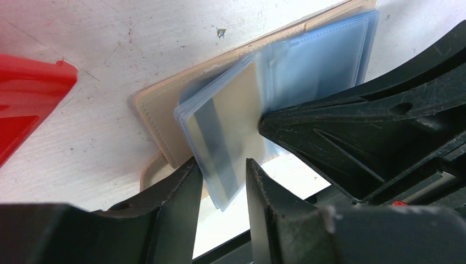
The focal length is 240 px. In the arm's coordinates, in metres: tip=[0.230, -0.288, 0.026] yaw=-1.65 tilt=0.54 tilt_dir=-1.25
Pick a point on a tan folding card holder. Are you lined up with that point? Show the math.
Tan folding card holder: at (156, 101)
Where the gripper would land: (223, 161)
Offset right in the image ≈ -0.029 m
Offset up in the image ≈ 0.043 m
Image right, in the arm's axes = (cos(yaw), sin(yaw)) = (cos(-1.65), sin(-1.65)) = (-0.079, -0.997)
Image up, in the arm's axes = (-sin(yaw), cos(yaw)) = (0.997, -0.079)
Move = offset right × image right + offset up × image up = -0.029 × (-0.079, -0.997) + 0.043 × (0.997, -0.079) = (0.045, 0.026) m
Target = tip + move = (0.230, -0.288) + (0.045, 0.026) = (0.275, -0.262) m
Length of the move = √(0.045² + 0.026²) = 0.052 m
Lined up (within 0.02 m)? 0.052 ≥ 0.02, so no
